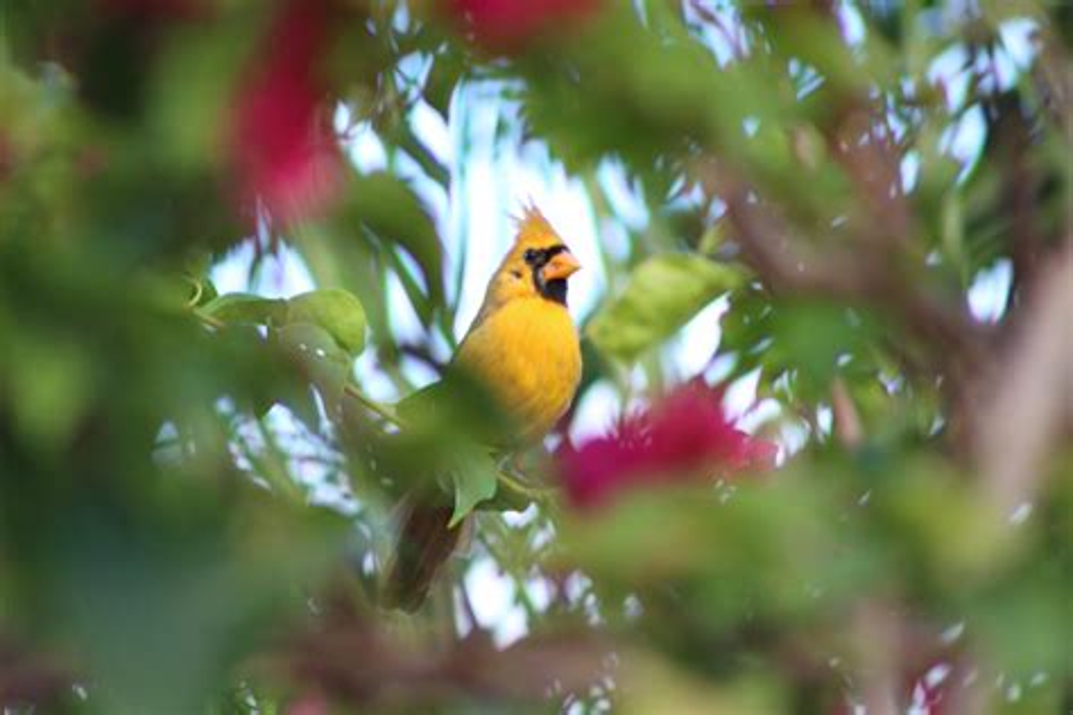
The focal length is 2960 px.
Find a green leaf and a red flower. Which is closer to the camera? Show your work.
Green leaf: pixel (659, 304), depth ~ 165.3 cm
Red flower: pixel (662, 449), depth ~ 121.5 cm
Comparison: 121.5 < 165.3
Answer: red flower
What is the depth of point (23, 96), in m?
0.986
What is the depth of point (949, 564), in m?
1.030
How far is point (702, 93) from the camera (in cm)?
104.9
